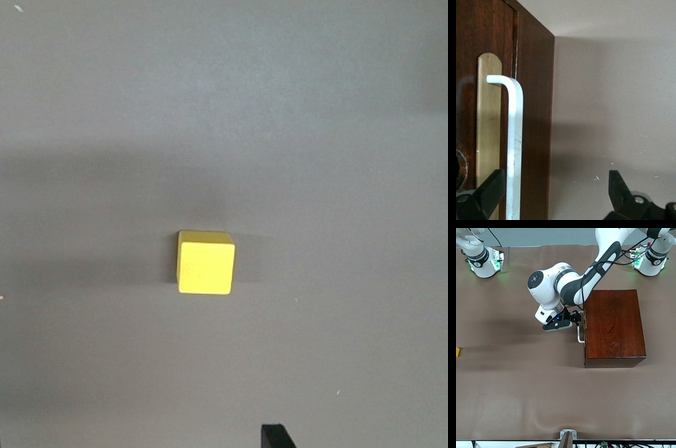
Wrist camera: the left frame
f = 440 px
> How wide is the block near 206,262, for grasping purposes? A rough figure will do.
0.05 m
